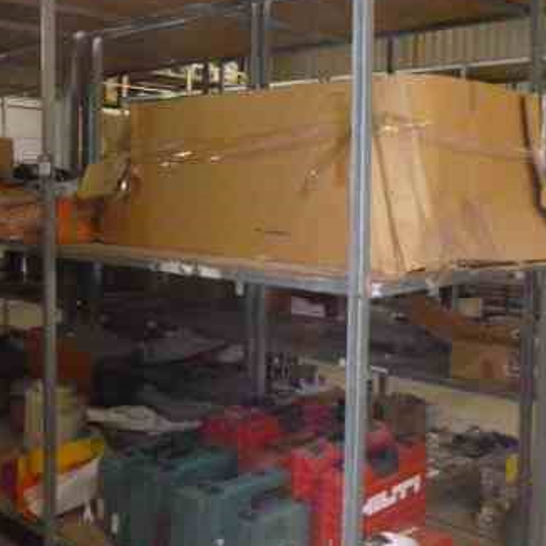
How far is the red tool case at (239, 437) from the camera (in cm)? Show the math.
Endpoints: (202, 435), (283, 435)
Real size: about 34.6 cm
Size in pixels = 283 - 202 = 81 px
Focal length: about 770 px
Distance from the camera = focal length * real size / size in pixels = 770 * 34.6 / 81 = 328.9 cm
